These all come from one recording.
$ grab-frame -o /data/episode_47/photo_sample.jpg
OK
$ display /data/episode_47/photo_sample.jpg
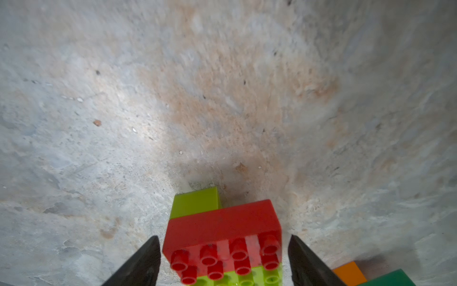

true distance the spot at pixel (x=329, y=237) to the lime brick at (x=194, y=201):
14 centimetres
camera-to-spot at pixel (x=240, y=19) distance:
7 centimetres
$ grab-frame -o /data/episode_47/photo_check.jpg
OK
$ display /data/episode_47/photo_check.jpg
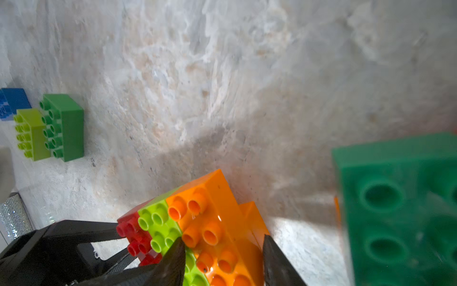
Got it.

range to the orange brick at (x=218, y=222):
9 centimetres
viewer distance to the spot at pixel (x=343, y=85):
8 centimetres
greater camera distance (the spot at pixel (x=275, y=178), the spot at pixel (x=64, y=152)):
the spot at pixel (x=64, y=152)
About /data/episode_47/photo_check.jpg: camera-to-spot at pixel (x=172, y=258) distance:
7 centimetres
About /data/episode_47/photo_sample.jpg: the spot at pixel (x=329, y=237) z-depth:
16 centimetres
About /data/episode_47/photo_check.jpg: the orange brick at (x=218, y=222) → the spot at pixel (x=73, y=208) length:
33 centimetres
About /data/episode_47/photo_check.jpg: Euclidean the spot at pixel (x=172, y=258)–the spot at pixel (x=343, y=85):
11 centimetres
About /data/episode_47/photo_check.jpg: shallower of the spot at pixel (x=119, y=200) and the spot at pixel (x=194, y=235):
the spot at pixel (x=194, y=235)
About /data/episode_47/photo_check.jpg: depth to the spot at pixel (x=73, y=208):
28 centimetres
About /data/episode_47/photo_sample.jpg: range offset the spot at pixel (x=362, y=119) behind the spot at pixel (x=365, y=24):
2 centimetres
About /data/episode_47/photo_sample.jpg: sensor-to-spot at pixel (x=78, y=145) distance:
9 centimetres
